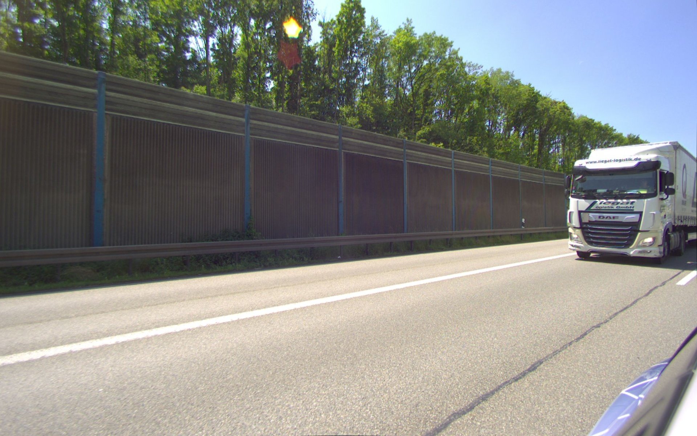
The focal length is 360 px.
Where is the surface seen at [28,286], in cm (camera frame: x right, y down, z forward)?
(-610, 136, 697)

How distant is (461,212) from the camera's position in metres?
19.8

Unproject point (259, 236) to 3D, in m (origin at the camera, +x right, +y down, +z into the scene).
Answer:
(-2.79, 0.71, 11.86)

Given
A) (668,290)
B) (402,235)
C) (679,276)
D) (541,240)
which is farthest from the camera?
(541,240)

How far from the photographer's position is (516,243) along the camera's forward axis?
61.8ft

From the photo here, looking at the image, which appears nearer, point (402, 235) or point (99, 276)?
point (99, 276)

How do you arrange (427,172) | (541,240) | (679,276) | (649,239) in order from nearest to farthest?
(679,276)
(649,239)
(427,172)
(541,240)

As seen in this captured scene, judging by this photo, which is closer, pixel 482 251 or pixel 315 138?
pixel 315 138

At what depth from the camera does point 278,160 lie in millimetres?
12511

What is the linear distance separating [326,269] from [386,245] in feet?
17.4

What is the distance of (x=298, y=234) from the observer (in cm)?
1295

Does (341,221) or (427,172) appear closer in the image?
(341,221)

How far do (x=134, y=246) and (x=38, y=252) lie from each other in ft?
5.59

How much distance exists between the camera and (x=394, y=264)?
10652 mm

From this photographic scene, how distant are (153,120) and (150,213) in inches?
97.9

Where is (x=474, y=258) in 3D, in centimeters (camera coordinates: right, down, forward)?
(441, 146, 1219)

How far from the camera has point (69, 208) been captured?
28.7 feet

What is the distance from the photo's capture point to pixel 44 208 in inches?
333

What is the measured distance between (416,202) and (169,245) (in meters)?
11.6

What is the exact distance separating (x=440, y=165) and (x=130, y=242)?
14.5 m

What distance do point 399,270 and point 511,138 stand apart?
7357cm

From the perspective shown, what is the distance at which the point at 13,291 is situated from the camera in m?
6.71

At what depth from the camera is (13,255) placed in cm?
705
